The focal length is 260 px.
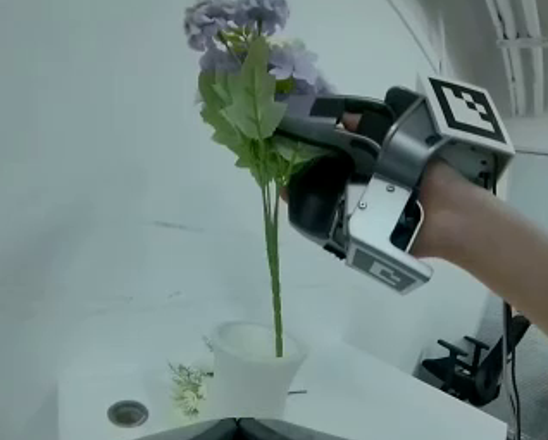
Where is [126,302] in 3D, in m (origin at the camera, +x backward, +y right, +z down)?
(-0.428, -0.280, 0.147)

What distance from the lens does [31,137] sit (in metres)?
0.326

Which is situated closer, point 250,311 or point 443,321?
point 250,311

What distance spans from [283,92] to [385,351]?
1426mm

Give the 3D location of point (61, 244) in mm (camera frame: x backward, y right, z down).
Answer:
(-357, -355, 21)

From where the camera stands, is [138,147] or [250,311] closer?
[138,147]

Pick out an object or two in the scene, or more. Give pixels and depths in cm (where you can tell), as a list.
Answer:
- purple flowers [236,54]: 19.3 cm
- round grommet [128,414]: 31.8 cm
- vase [252,371]

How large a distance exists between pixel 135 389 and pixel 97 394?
0.247 feet

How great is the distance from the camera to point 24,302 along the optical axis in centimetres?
30.7

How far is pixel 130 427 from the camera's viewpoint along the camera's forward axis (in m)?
0.294

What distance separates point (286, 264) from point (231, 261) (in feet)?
0.571

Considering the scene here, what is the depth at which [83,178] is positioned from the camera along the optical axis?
0.384 m

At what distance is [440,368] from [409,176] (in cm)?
255.4

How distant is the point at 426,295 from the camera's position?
155.5cm

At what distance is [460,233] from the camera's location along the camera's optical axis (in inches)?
6.26

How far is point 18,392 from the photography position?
0.269m

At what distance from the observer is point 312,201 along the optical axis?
216 millimetres

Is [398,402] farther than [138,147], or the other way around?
[398,402]
